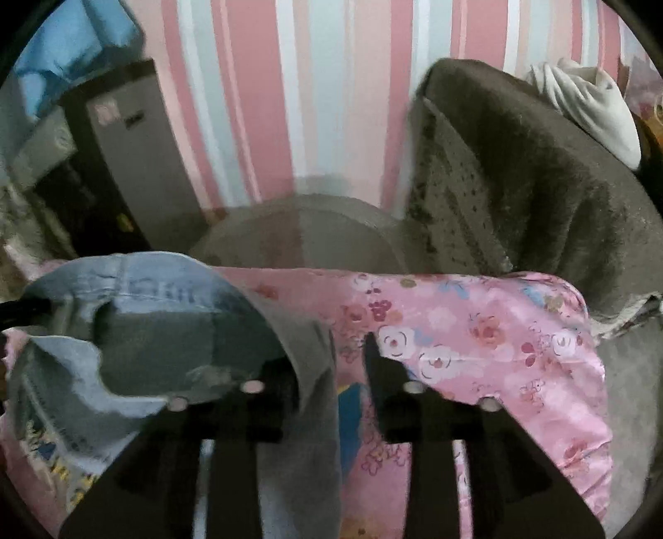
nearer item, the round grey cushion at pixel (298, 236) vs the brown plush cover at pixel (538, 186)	The brown plush cover
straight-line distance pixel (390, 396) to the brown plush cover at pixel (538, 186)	272 mm
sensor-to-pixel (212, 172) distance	651 mm
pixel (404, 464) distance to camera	145 mm
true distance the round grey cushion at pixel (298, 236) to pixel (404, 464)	568 mm
